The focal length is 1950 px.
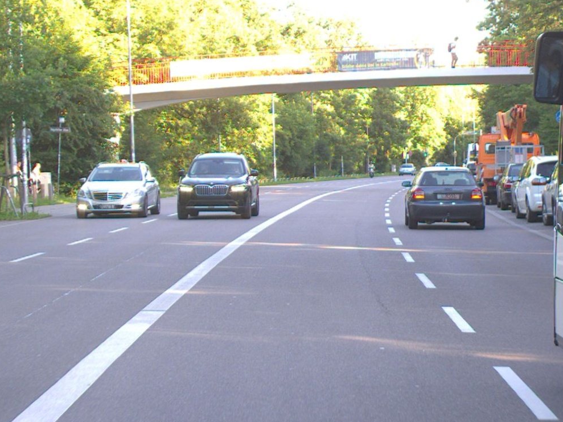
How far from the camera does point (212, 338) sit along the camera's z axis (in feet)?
54.8

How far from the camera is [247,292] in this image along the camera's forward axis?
22420 mm

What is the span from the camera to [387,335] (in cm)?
1716

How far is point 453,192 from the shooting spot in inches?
1656

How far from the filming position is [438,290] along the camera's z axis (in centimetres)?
2325

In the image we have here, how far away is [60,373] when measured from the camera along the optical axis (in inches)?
550

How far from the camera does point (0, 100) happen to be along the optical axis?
5136cm
